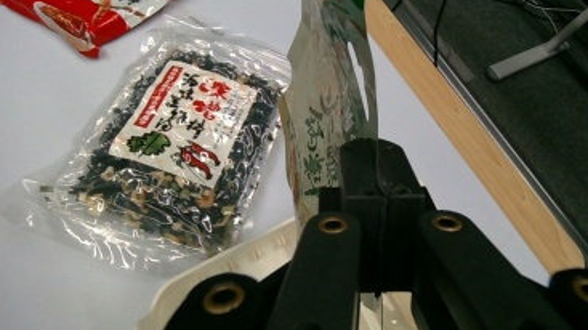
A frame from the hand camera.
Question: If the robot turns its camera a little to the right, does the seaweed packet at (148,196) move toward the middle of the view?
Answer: no

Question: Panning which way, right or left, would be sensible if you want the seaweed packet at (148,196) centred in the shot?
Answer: left

